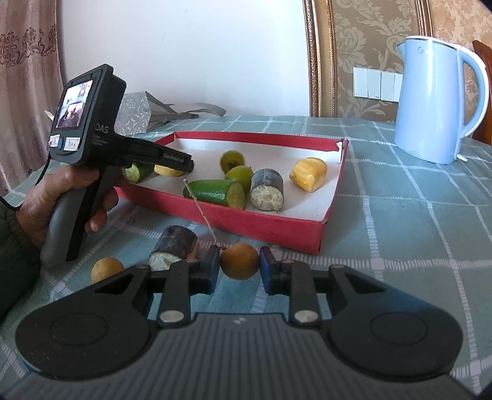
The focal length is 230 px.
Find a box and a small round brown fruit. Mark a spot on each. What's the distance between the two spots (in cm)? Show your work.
Box: at (277, 229), depth ~ 17.9 cm
Small round brown fruit: at (240, 261), depth ~ 12.4 cm
Gap in the image plane ~ 3.1 cm
Depth gap = 17.9 - 12.4 = 5.5 cm
Distance = sqrt(gap in the image plane**2 + depth gap**2) = sqrt(3.1**2 + 5.5**2) = 6.3 cm
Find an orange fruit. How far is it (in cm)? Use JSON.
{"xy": [107, 269], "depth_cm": 15.6}
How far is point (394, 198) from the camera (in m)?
0.23
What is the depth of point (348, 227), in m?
0.20
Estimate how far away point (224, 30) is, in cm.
64.0
